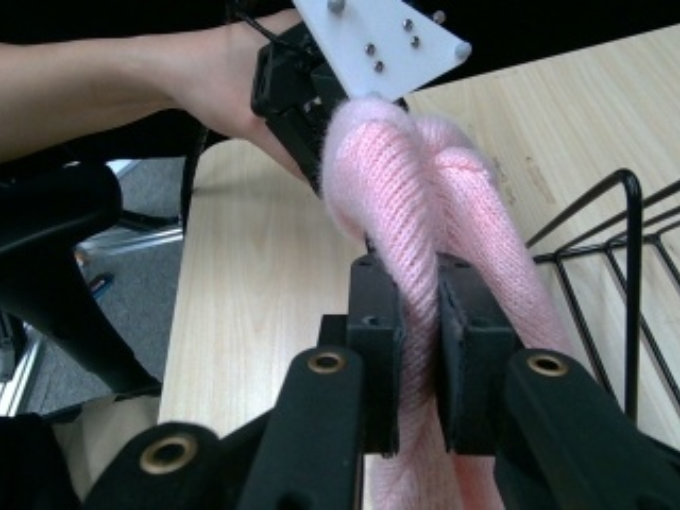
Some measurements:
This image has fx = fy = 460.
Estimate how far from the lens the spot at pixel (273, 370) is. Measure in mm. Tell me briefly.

Depth: 300 mm.

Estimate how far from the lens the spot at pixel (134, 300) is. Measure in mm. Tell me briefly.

Depth: 1267 mm.

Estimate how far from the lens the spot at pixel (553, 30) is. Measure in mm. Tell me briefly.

Depth: 1036 mm.

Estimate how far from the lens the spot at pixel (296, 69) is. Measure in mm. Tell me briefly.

Depth: 213 mm.

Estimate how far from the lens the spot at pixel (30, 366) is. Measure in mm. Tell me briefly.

Depth: 1227 mm.

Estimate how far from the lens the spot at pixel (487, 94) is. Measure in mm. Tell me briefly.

Depth: 393 mm.

